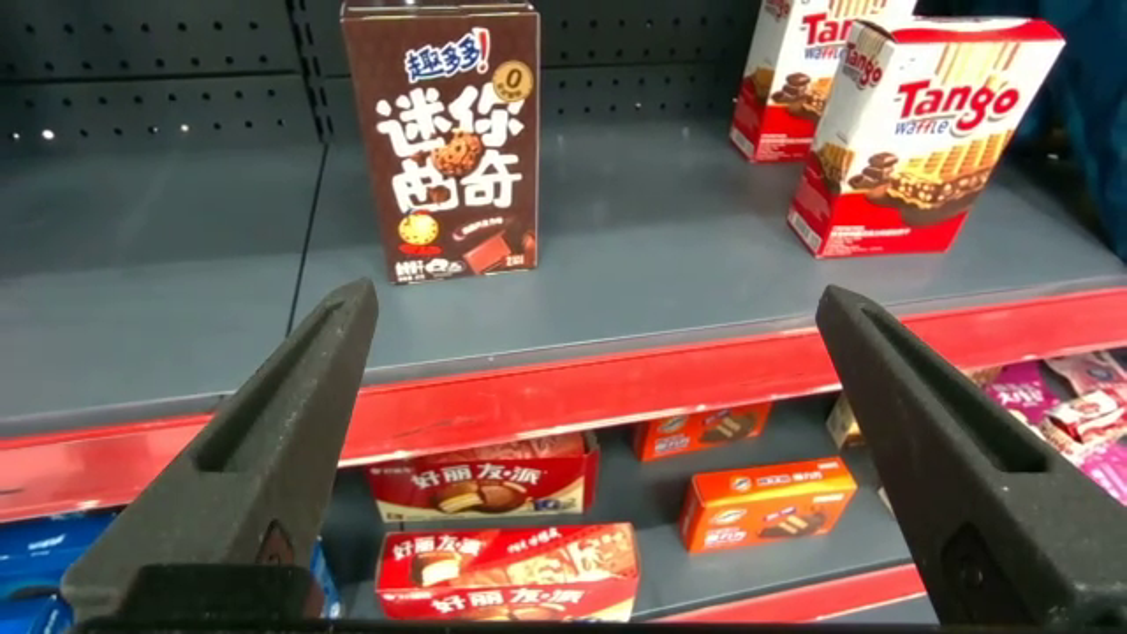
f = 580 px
**How long is the orange box seen at 761,504?
(A) 6 in
(B) 3 in**
A

**Which is nearest the camera out of the red shelf lip seen at 73,469 and the orange box seen at 761,504?
(A) the orange box
(B) the red shelf lip**
B

**how far away is the red shelf lip seen at 73,469 from the brown biscuit box seen at 444,55
(A) 4 in
(B) 20 in
(C) 9 in
(D) 2 in**
C

**What's the distance to the brown biscuit box seen at 444,55 from the camera position?
(A) 19 in
(B) 5 in
(C) 10 in**
C

